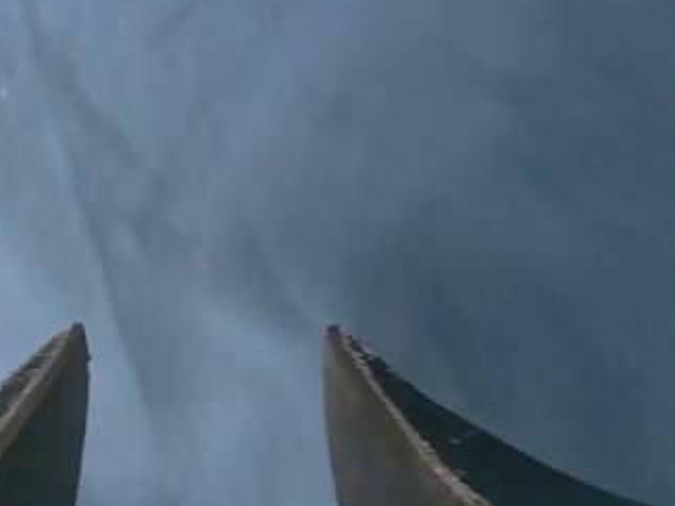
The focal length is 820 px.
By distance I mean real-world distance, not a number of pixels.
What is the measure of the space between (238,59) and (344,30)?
0.081 feet

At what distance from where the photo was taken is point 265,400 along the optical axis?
18.2 cm

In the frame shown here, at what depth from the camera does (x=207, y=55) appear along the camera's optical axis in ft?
0.56

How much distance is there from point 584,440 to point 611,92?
59 mm

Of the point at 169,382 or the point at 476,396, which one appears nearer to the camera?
the point at 476,396

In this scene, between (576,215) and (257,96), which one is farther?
(257,96)

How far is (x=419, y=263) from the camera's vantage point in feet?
0.51

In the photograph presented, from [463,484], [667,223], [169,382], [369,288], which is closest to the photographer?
[463,484]

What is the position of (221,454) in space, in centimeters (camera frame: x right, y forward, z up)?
(-2.8, 19.2, -4.8)

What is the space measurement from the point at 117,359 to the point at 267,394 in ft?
0.14

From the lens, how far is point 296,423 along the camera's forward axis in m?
0.18

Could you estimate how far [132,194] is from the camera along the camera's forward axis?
0.607 ft

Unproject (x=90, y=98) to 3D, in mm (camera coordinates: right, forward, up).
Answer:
(-58, 185, 36)

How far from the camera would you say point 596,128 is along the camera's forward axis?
0.14 m

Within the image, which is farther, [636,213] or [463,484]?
[636,213]

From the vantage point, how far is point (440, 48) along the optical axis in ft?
0.48

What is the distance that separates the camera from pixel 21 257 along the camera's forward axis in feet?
0.67

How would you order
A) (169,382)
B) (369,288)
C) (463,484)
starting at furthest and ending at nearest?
(169,382), (369,288), (463,484)

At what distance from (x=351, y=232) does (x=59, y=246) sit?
8.1cm

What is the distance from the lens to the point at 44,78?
0.19 meters

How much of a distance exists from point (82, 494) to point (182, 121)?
0.11 metres

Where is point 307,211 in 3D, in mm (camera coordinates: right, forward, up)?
(-6, 165, 8)
